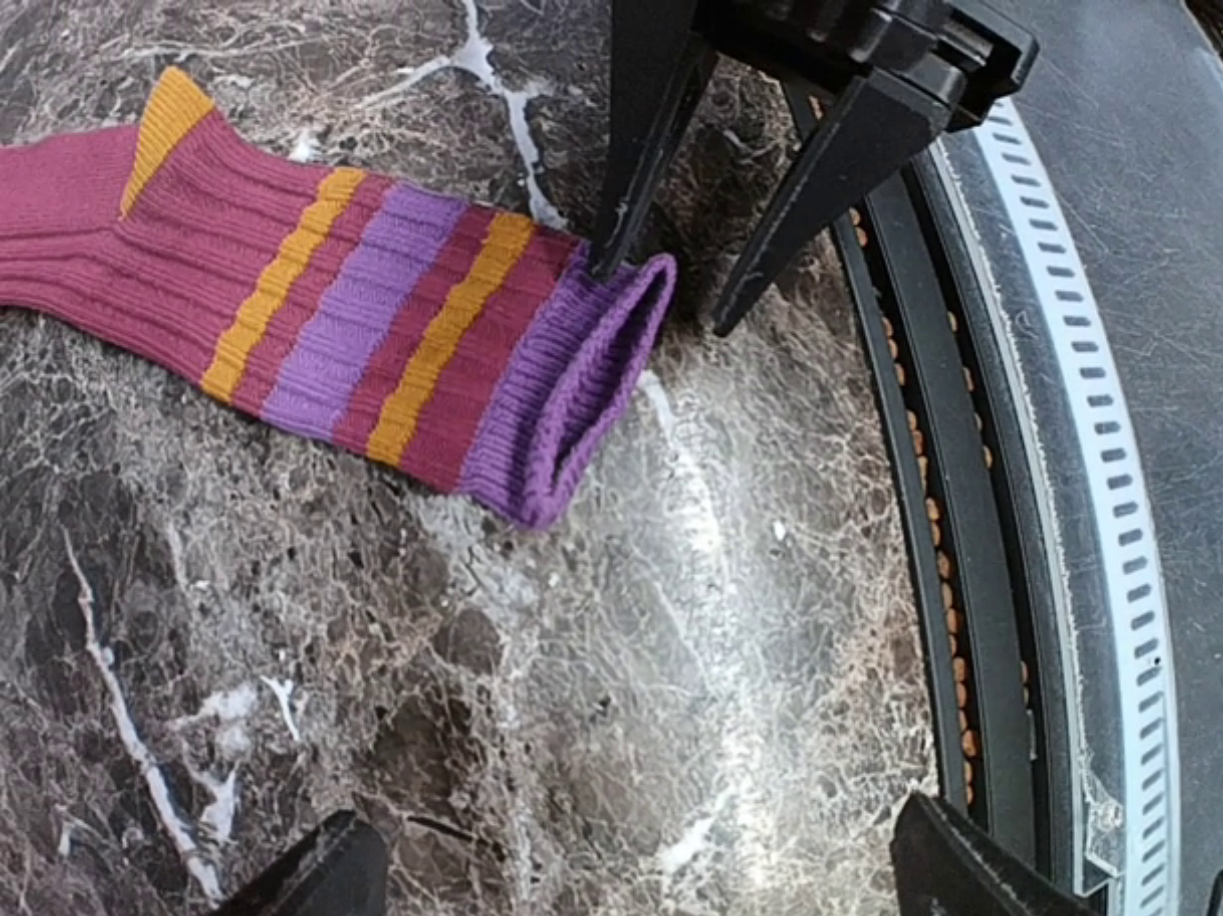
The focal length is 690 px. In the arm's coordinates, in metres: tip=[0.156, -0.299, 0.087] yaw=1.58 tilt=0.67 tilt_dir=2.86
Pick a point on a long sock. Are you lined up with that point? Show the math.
Long sock: at (430, 332)
Spot straight below the gripper: (575, 763)
Error right in the picture ≈ -0.038 m
Error up in the picture ≈ 0.109 m
Picture right, in the arm's axes = (cos(yaw), sin(yaw)) = (cos(1.58), sin(1.58)) = (-0.009, 1.000)
Picture up, in the arm's axes = (-sin(yaw), cos(yaw)) = (-1.000, -0.009)
Move = error right * picture right + error up * picture up = -0.038 * (-0.009, 1.000) + 0.109 * (-1.000, -0.009) = (-0.109, -0.039) m
Goal = tip + move = (0.156, -0.299) + (-0.109, -0.039) = (0.047, -0.338) m
Distance to move = sqrt((-0.109)^2 + (-0.039)^2) = 0.116 m
Lined up (within 0.02 m)? 0.116 >= 0.02, so no
